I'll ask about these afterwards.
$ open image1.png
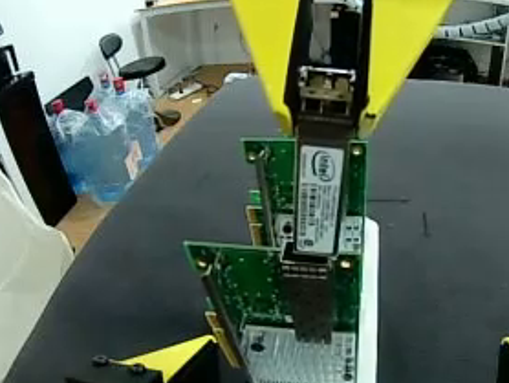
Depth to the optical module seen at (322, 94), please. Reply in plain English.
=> The optical module seen at (322, 94) has a depth from the camera of 97 millimeters.
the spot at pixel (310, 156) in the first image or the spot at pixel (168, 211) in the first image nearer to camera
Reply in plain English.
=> Looking at the spot at pixel (310, 156) in the first image and the spot at pixel (168, 211) in the first image, the camera sits closer to the spot at pixel (310, 156) in the first image.
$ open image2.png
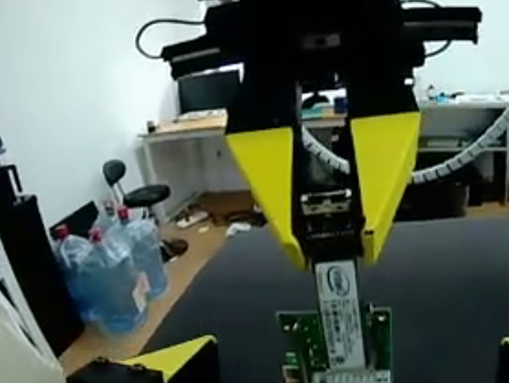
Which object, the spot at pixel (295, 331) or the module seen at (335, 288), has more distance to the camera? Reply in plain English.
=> Of the spot at pixel (295, 331) and the module seen at (335, 288), the more distant from the viewpoint is the spot at pixel (295, 331).
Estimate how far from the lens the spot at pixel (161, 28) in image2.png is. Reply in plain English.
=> The distance between the lens and the spot at pixel (161, 28) in image2.png is 2996 millimeters.
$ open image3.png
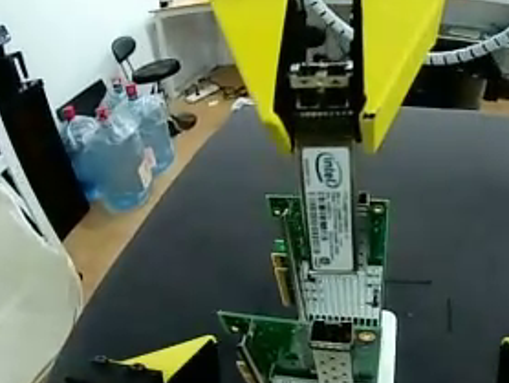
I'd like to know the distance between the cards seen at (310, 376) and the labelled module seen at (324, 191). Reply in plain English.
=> The vector from the cards seen at (310, 376) to the labelled module seen at (324, 191) has a length of 99 millimeters.
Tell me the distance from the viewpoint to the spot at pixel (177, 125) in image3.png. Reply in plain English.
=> Relative to the camera, the spot at pixel (177, 125) in image3.png sits at a depth of 2493 millimeters.
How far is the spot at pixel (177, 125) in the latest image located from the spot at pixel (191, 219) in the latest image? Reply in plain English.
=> distance from the spot at pixel (177, 125) in the latest image to the spot at pixel (191, 219) in the latest image is roughly 2140 millimeters
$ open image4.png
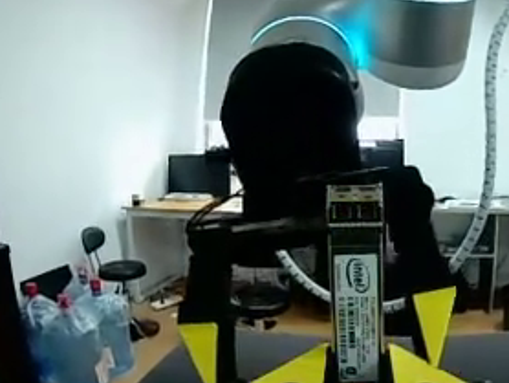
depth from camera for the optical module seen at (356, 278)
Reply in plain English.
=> The picture puts the optical module seen at (356, 278) at a depth of 95 millimeters.
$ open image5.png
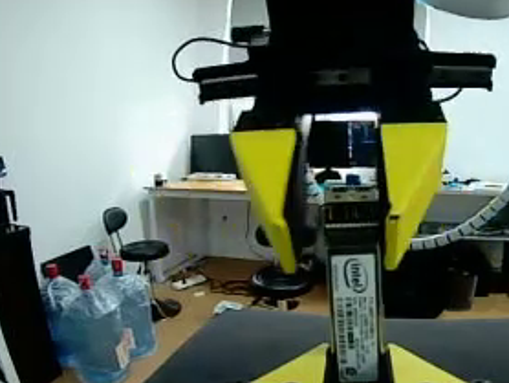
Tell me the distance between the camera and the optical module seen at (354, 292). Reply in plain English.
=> The estimated depth of the optical module seen at (354, 292) from the camera is 93 millimeters.
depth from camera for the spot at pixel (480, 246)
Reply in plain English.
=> The camera is separated from the spot at pixel (480, 246) by 2300 millimeters.
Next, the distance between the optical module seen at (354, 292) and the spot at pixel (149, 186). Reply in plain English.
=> Taking depth into account, the optical module seen at (354, 292) and the spot at pixel (149, 186) are 2911 millimeters apart.
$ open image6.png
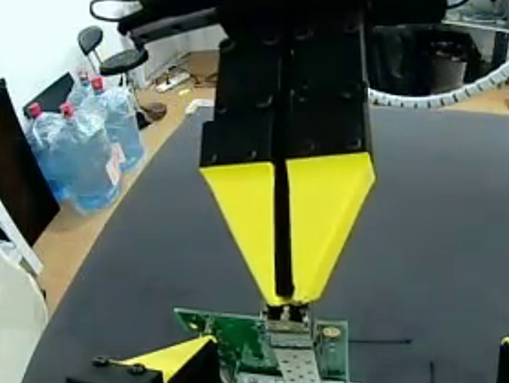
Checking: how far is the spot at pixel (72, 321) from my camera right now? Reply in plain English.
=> The spot at pixel (72, 321) lies at roughly 329 millimeters from the camera.
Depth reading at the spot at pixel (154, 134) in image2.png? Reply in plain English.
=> The range from the camera to the spot at pixel (154, 134) in image2.png is 2792 millimeters.
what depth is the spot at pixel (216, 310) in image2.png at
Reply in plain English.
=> The spot at pixel (216, 310) in image2.png is at a depth of 486 millimeters.
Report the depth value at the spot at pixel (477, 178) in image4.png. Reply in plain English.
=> The range from the camera to the spot at pixel (477, 178) in image4.png is 2469 millimeters.
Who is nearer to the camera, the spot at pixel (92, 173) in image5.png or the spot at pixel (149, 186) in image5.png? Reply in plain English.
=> Of the spot at pixel (92, 173) in image5.png and the spot at pixel (149, 186) in image5.png, the lower depth value goes to the spot at pixel (92, 173) in image5.png.
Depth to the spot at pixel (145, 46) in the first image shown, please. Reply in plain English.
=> The spot at pixel (145, 46) in the first image shown appears at a camera distance of 2766 millimeters.
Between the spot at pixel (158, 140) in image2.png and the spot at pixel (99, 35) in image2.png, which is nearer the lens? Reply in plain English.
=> Comparing the spot at pixel (99, 35) in image2.png with the spot at pixel (158, 140) in image2.png, the nearer to the camera is the spot at pixel (99, 35) in image2.png.
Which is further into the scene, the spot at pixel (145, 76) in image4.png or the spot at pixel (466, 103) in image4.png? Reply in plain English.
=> Of the spot at pixel (145, 76) in image4.png and the spot at pixel (466, 103) in image4.png, the camera is farther from the spot at pixel (145, 76) in image4.png.
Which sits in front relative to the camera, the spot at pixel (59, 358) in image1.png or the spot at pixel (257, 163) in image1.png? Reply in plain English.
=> Of the spot at pixel (59, 358) in image1.png and the spot at pixel (257, 163) in image1.png, the lower depth value goes to the spot at pixel (257, 163) in image1.png.
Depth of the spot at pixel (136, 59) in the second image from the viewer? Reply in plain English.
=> Looking through the camera, the spot at pixel (136, 59) in the second image is about 2767 millimeters away.
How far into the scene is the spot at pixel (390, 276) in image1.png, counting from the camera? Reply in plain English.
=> The spot at pixel (390, 276) in image1.png is at a depth of 297 millimeters.
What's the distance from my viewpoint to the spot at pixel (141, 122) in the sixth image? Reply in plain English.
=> From the lens, the spot at pixel (141, 122) in the sixth image is about 2345 millimeters away.
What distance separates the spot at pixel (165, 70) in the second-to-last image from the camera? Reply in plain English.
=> From where the picture was taken, the spot at pixel (165, 70) in the second-to-last image is about 2945 millimeters away.
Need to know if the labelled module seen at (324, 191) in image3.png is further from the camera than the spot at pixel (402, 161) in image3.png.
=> no
